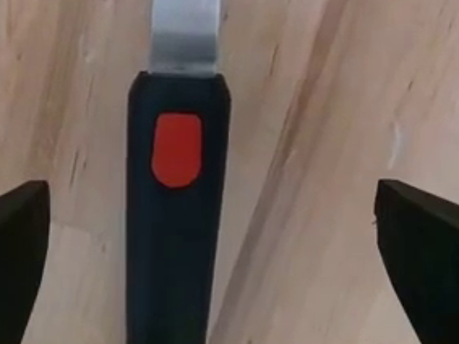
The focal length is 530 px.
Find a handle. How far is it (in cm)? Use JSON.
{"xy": [180, 104], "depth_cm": 13.0}
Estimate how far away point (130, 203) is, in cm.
14.0
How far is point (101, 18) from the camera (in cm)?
15.5
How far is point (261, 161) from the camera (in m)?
0.161
